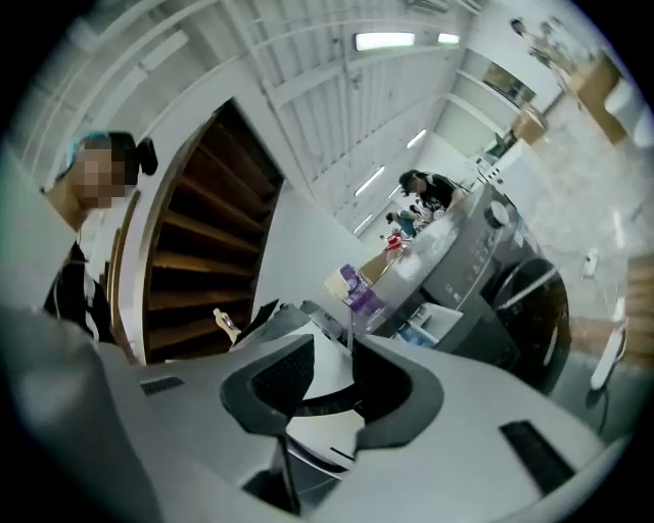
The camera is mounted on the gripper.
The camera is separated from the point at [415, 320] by twenty-six centimetres.
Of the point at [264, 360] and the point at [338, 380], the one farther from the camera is the point at [338, 380].
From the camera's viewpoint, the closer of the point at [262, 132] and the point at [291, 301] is the point at [262, 132].
